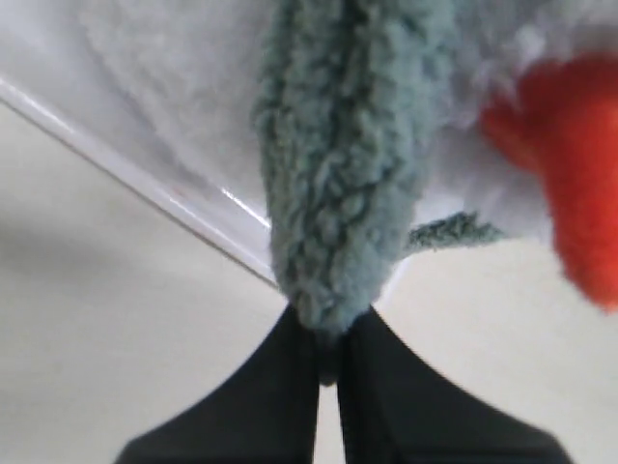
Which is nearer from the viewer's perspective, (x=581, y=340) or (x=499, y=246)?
(x=499, y=246)

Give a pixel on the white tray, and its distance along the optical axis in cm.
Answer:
(184, 203), 18.7 cm

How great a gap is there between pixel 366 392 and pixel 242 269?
0.144m

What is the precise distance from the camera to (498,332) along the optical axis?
1.098ft

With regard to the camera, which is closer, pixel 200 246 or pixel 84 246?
pixel 84 246

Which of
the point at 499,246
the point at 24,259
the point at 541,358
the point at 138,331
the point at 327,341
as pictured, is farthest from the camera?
the point at 541,358

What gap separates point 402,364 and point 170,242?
0.133 metres

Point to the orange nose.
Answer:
[570,164]

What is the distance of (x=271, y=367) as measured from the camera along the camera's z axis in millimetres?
79

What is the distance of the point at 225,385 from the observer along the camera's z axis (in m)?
0.074

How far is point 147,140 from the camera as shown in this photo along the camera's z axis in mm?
179

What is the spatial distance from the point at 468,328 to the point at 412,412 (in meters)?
0.271

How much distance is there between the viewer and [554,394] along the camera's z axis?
39.5 centimetres

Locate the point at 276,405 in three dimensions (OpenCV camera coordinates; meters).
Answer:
(-0.004, 0.027, 0.066)

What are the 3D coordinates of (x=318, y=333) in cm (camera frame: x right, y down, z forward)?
(0.2, 2.4, 9.4)

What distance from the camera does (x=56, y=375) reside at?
0.173 metres

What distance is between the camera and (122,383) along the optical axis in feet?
0.614

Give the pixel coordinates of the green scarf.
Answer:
(338,174)

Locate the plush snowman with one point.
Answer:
(165, 78)

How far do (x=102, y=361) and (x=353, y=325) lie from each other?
12.8 cm

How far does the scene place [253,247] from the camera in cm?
20.8
